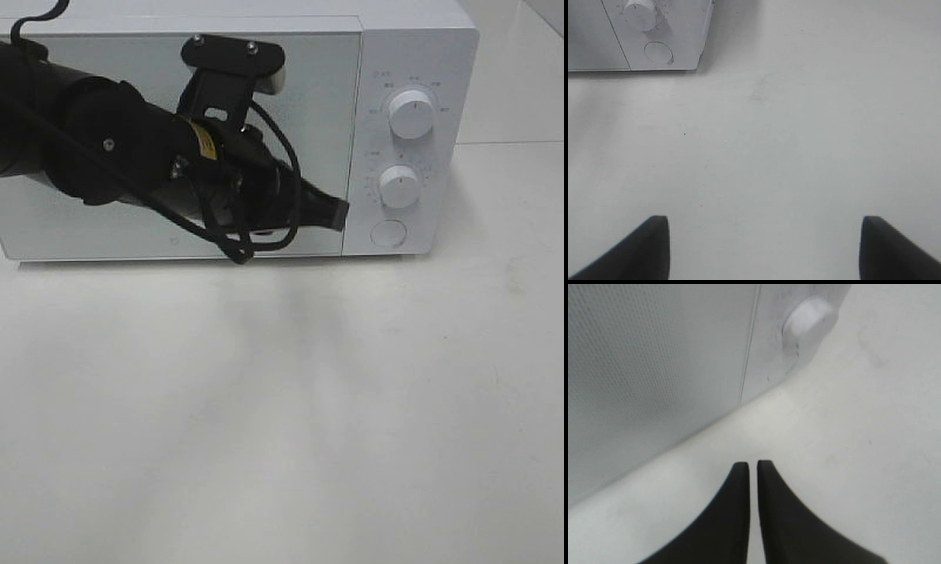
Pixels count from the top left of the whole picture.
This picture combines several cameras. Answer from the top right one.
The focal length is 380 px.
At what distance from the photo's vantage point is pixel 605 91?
1.747 feet

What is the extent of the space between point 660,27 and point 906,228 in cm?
36.0

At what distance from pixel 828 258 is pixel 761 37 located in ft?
1.160

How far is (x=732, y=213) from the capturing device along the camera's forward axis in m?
0.398

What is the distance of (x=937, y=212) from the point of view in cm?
38.0

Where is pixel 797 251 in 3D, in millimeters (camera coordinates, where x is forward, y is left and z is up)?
(366, -42, -107)

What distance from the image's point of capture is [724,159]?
0.443m

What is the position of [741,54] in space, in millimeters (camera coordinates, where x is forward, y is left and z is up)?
(562, 19, 126)

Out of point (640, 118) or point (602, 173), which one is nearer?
point (602, 173)

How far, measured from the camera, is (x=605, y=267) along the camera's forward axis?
0.085 meters

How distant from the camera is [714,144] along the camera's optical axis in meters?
0.458

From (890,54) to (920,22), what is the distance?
3.64 inches

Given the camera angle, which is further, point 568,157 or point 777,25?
point 777,25

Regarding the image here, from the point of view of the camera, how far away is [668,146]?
18.17 inches

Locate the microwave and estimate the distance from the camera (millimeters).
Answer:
(613, 19), 470 millimeters

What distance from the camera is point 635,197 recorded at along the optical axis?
1.377ft

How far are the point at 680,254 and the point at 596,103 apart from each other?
0.836ft

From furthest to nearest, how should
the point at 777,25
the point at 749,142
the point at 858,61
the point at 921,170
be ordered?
the point at 777,25, the point at 858,61, the point at 749,142, the point at 921,170
